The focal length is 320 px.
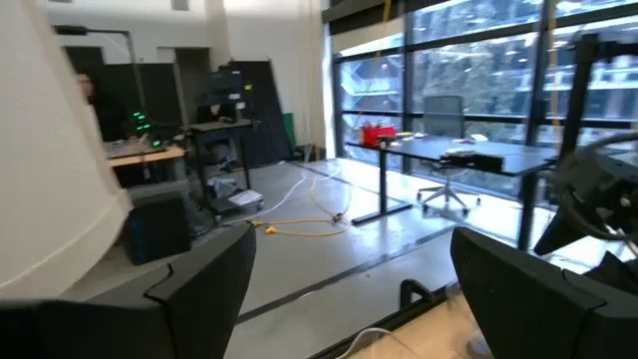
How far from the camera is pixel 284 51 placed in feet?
17.27

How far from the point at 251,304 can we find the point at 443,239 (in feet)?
5.63

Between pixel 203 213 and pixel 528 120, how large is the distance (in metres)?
3.57

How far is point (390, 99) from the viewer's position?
4.68m

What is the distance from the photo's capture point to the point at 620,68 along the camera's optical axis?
8.729ft

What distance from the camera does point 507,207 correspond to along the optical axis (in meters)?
3.37

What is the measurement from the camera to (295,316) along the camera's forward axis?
78.05 inches

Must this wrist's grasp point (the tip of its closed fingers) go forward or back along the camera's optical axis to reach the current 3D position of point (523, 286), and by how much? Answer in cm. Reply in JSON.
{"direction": "back", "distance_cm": 3.7}

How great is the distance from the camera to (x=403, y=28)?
4.20 meters

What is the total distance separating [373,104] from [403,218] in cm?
228.0

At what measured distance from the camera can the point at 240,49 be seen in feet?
16.44

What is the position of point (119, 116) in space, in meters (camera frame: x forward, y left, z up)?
(3.354, 2.126, 0.697)

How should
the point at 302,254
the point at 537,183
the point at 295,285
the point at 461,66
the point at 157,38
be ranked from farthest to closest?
the point at 157,38 > the point at 461,66 > the point at 302,254 > the point at 295,285 > the point at 537,183

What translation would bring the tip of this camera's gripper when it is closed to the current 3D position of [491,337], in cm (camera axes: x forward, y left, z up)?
(-2.5, -3.5, -2.2)

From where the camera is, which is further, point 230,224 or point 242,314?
point 230,224

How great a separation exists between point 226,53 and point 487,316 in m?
5.56

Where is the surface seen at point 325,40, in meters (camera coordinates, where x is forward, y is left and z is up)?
(5.325, -0.057, 2.354)

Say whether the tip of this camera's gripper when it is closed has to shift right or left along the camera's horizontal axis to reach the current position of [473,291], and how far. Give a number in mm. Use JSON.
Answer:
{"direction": "right", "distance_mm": 33}

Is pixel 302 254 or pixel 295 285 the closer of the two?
pixel 295 285

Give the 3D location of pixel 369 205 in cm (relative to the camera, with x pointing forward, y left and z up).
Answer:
(364.2, -53.3, -26.2)

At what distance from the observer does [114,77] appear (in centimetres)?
362.0

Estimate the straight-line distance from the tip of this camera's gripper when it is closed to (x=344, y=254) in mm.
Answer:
2635

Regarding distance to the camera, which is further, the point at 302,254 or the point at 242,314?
the point at 302,254

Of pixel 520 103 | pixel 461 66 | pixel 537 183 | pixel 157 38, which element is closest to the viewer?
pixel 537 183

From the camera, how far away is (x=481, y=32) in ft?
11.36

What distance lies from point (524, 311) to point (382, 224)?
319.6 centimetres

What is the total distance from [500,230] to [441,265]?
0.83m
